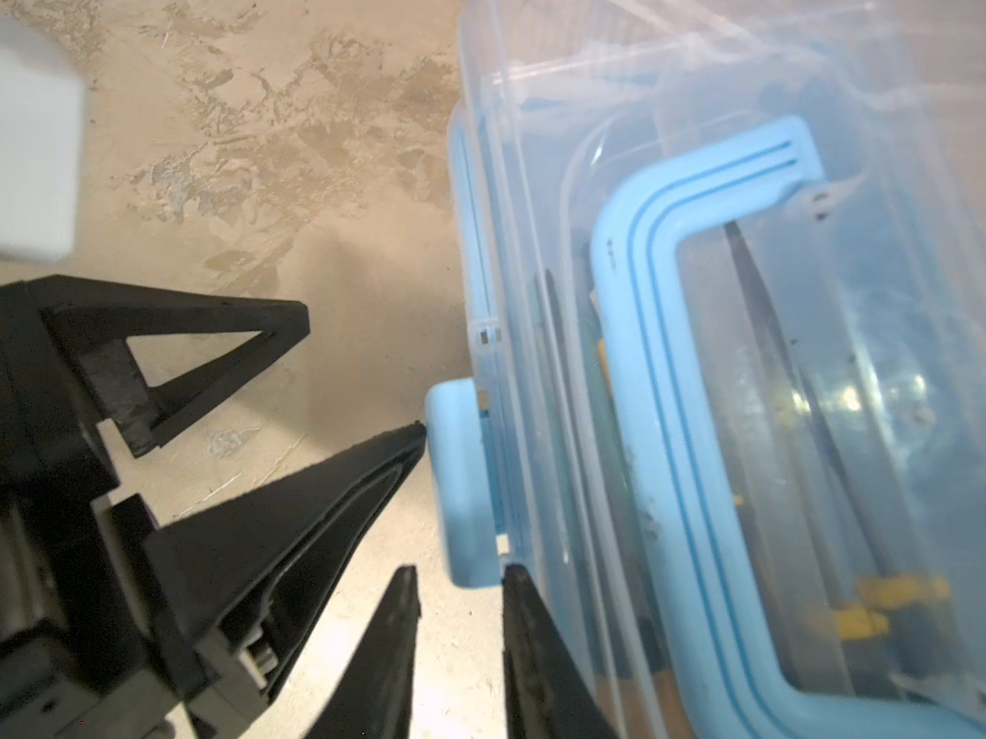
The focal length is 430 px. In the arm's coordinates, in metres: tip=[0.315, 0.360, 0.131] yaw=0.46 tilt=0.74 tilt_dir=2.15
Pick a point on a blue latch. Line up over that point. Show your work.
Blue latch: at (462, 478)
Going straight down, the gripper lands at: (465, 572)
Gap right in the picture ≈ -0.001 m
Gap up in the picture ≈ 0.024 m
Picture right, in the arm's axes = (cos(yaw), sin(yaw)) = (cos(0.46), sin(0.46)) = (0.896, 0.444)
Picture up, in the arm's axes = (-sin(yaw), cos(yaw)) = (-0.444, 0.896)
Move = gap right × picture right + gap up × picture up = -0.001 × (0.896, 0.444) + 0.024 × (-0.444, 0.896) = (-0.012, 0.021) m
Target = tip + move = (0.315, 0.360) + (-0.012, 0.021) = (0.303, 0.381) m
Length of the move = √((-0.012)² + 0.021²) = 0.024 m
Lined up before the move (within 0.02 m)? 0.024 ≥ 0.02, so no
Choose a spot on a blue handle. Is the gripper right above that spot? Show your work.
Blue handle: at (643, 371)
Going straight down, the gripper lands at: (465, 572)
Gap right in the picture ≈ 0.042 m
Gap up in the picture ≈ 0.045 m
Picture right, in the arm's axes = (cos(yaw), sin(yaw)) = (cos(0.46), sin(0.46)) = (0.896, 0.444)
Picture up, in the arm's axes = (-sin(yaw), cos(yaw)) = (-0.444, 0.896)
Move = gap right × picture right + gap up × picture up = 0.042 × (0.896, 0.444) + 0.045 × (-0.444, 0.896) = (0.018, 0.059) m
Target = tip + move = (0.315, 0.360) + (0.018, 0.059) = (0.333, 0.419) m
Length of the move = √(0.018² + 0.059²) = 0.062 m
Lined up (within 0.02 m)? 0.062 ≥ 0.02, so no
